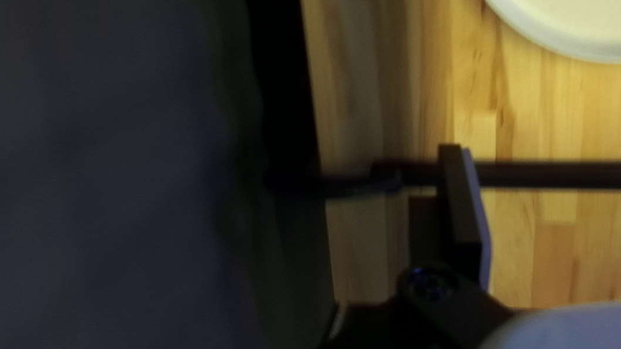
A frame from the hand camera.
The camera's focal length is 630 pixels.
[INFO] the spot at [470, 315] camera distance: 9.5cm.
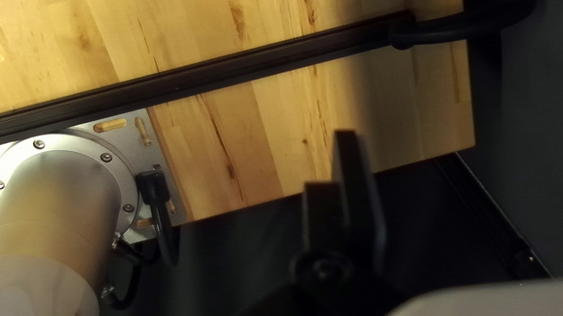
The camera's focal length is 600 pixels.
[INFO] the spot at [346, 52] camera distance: 50.6cm.
